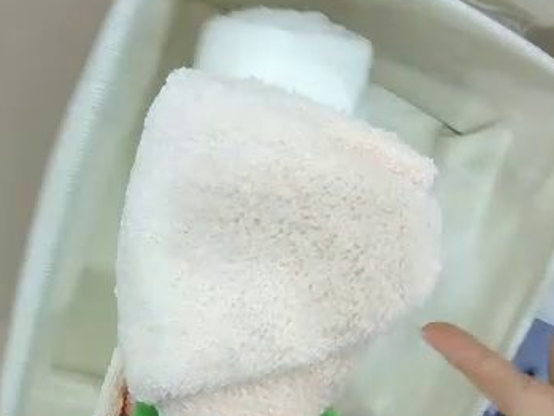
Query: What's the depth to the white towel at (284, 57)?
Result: 22.9 centimeters
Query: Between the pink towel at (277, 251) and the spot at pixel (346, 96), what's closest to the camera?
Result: the pink towel at (277, 251)
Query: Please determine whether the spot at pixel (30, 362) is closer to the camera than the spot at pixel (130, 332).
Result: no
